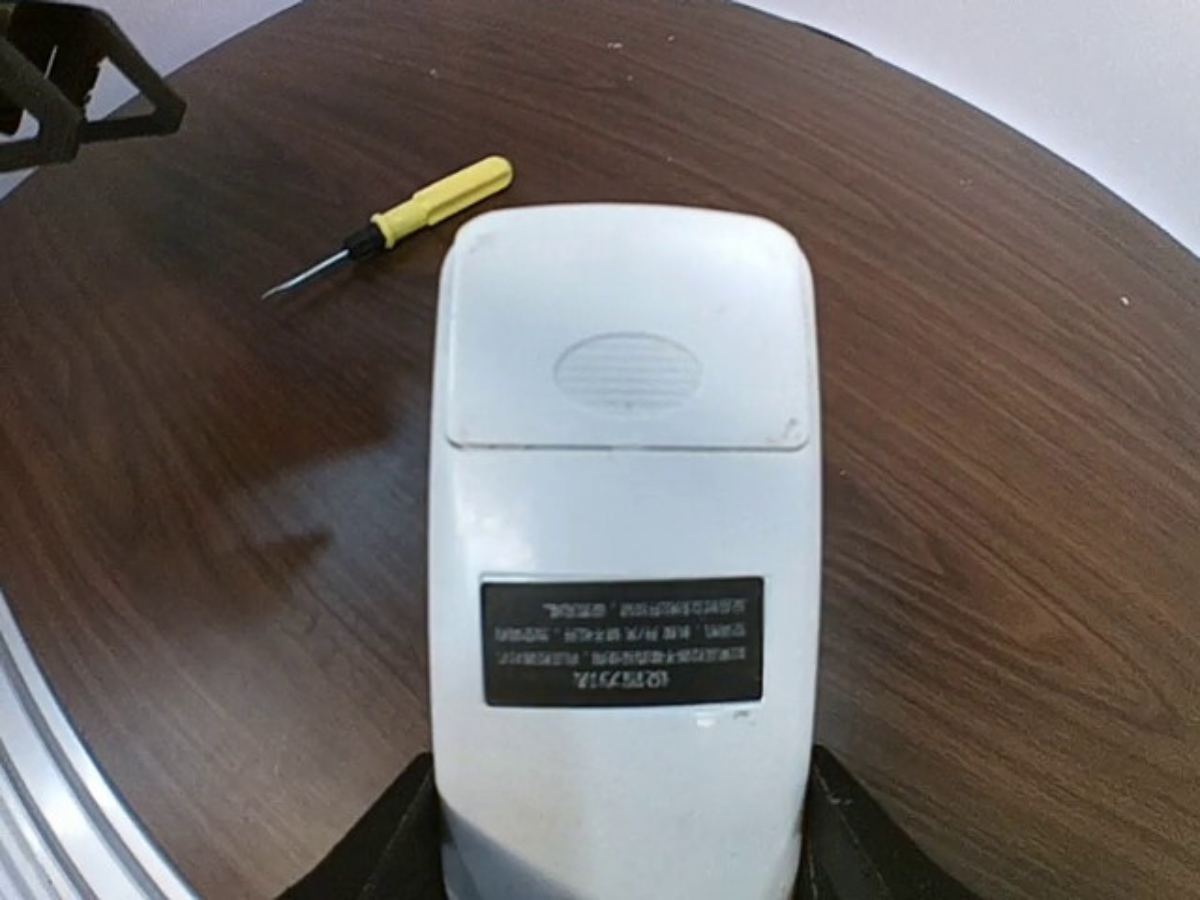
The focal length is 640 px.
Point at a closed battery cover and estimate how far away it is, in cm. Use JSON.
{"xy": [625, 338], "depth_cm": 8.0}
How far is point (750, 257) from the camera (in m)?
0.08
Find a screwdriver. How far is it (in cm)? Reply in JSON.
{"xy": [422, 203], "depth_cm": 29.6}
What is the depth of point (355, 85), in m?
0.39
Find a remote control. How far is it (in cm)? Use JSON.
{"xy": [625, 563], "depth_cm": 7.8}
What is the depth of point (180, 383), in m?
0.26
